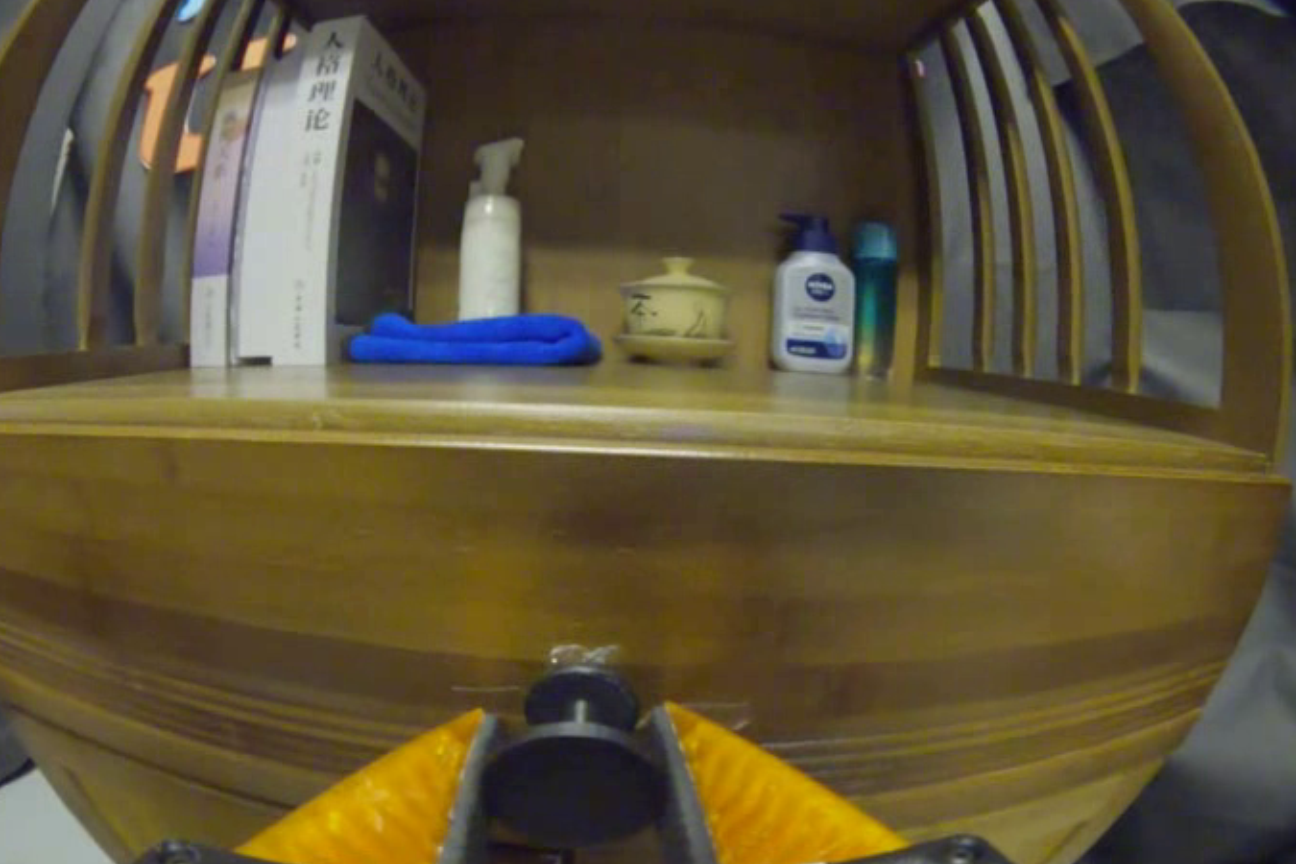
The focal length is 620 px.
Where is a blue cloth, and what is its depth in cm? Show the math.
Position in the image: (528, 340)
Edges: (354, 337), (598, 340)
Apparent span = √((598 − 354)² + (340 − 337)²) = 244 px
True span ≈ 14.1 cm
Depth = focal length × true span ÷ apparent span = 620 × 14.1 ÷ 244 = 35.8 cm
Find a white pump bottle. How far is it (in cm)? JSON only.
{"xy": [494, 219], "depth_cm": 41.0}
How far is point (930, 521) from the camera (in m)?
0.127
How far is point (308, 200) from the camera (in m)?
0.299
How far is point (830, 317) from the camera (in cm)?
42.5
